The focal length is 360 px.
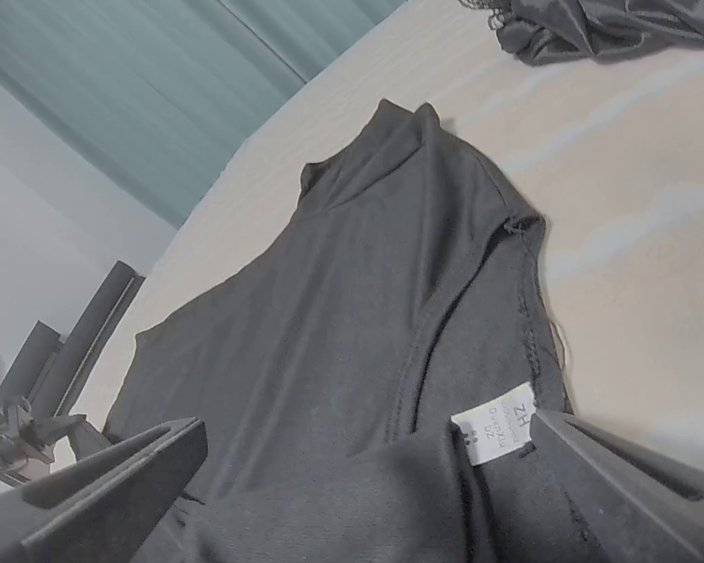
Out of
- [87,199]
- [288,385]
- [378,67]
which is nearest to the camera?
[288,385]

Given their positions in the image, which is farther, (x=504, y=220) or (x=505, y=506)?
(x=504, y=220)

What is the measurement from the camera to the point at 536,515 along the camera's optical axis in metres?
0.087

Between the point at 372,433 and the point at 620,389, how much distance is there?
96 mm

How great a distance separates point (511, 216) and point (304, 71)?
5.354ft

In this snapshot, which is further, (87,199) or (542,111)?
(87,199)

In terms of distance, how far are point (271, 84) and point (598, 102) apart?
5.580 feet

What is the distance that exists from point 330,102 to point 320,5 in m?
0.968

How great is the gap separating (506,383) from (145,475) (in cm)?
11.2

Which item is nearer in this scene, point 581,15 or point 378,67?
point 581,15

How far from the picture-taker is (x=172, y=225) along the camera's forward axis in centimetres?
252.3

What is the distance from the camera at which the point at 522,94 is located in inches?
8.22

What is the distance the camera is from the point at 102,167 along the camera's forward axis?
210.9 centimetres

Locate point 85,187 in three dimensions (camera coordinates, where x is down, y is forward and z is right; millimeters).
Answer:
(-606, 2051, -1840)

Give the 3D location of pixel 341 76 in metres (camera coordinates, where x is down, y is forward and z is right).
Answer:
(-0.493, 0.777, -0.027)

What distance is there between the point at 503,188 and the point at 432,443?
12.4 centimetres

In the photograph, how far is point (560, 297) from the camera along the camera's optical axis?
123mm

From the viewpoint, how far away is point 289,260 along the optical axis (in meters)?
0.304

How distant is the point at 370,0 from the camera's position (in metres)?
1.166

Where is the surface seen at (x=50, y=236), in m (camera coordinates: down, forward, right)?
(-0.249, 1.891, -1.968)

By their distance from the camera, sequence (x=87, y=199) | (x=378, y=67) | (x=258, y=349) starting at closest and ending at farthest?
(x=258, y=349), (x=378, y=67), (x=87, y=199)

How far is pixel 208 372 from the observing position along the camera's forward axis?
0.299 metres

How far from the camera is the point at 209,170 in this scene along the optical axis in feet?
6.713
